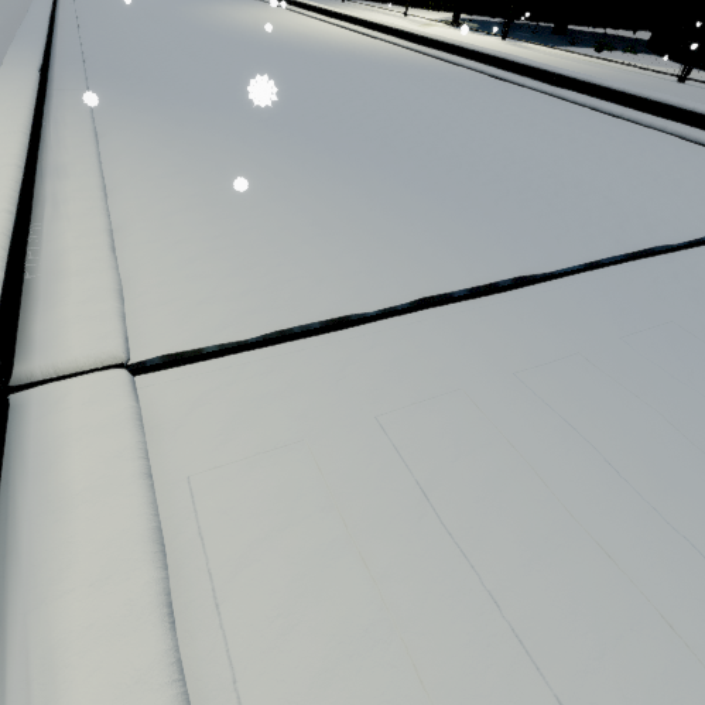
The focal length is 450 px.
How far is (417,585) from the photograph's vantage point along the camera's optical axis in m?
1.31

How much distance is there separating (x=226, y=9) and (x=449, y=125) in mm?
12579

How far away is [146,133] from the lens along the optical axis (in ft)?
13.1

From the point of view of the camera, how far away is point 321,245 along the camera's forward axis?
274 cm

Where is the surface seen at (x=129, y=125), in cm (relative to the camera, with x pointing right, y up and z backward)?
(-213, 218, -415)

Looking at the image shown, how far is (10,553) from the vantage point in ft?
3.94

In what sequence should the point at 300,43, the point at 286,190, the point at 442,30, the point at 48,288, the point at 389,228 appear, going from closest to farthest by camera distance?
the point at 48,288 → the point at 389,228 → the point at 286,190 → the point at 300,43 → the point at 442,30

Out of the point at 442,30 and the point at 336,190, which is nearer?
the point at 336,190

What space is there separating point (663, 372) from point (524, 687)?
5.17ft

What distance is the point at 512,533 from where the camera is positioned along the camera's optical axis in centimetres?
147

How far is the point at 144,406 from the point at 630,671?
168 cm

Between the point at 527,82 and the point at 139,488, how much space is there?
8.54 metres

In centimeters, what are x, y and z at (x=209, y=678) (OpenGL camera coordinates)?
(-34, -77, -111)

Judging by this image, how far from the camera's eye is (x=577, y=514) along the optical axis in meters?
1.54

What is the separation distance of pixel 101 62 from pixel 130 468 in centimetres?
713

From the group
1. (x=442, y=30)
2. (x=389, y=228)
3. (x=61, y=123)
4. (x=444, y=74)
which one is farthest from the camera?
(x=442, y=30)

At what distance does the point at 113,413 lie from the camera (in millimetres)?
1577

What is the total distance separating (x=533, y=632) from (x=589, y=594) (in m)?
0.22

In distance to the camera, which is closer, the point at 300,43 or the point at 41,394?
the point at 41,394

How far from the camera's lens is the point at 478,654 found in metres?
1.21

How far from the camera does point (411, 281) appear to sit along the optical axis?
2.52 m

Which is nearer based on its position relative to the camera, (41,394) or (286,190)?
(41,394)

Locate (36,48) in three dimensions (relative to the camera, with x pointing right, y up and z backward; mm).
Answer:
(-3767, 3618, -5102)
